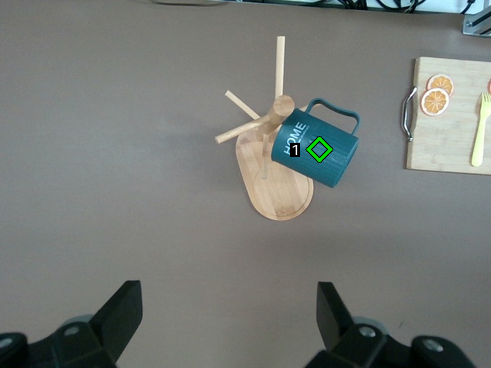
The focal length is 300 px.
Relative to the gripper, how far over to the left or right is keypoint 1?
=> That's 0.100 m to the right.
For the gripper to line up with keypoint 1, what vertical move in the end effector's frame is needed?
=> 0.090 m up relative to the gripper axis.
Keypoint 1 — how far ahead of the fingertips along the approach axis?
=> Around 0.219 m to go.
